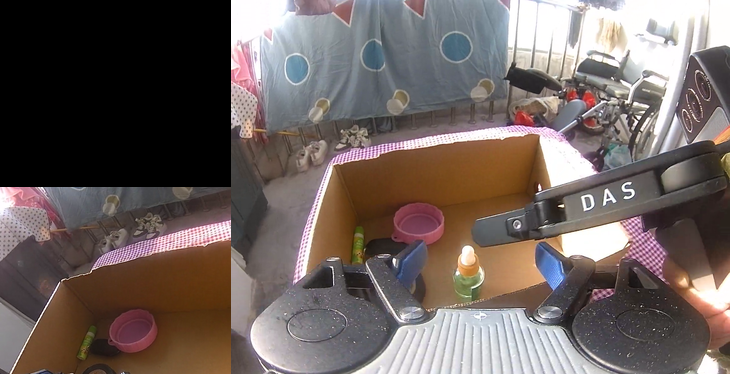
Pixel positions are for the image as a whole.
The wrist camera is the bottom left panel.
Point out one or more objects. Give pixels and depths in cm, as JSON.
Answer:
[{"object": "pink bowl", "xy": [133, 334], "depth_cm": 30.8}, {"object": "green tube", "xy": [86, 342], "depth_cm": 34.3}]

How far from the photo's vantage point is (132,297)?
314mm

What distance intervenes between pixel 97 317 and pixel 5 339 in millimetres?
739

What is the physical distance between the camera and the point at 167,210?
1.437 metres

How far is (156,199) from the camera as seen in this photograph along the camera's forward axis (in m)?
1.387

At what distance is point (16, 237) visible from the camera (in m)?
1.072

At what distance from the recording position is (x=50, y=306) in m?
0.311

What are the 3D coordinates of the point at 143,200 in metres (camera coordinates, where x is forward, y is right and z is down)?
(1.423, 0.201, -0.565)

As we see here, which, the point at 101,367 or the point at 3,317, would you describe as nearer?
the point at 101,367

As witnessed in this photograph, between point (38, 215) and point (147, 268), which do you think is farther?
point (38, 215)

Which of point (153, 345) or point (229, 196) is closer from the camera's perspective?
point (153, 345)

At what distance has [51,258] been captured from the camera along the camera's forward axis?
4.320ft

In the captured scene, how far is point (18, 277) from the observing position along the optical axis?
3.577ft

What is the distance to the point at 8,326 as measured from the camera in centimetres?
92.7

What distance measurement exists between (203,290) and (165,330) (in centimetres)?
8.1

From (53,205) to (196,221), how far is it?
1.091m

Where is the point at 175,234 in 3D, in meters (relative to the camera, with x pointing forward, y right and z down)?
(0.471, 0.136, -0.108)

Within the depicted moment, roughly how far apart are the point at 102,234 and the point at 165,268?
157.5 cm
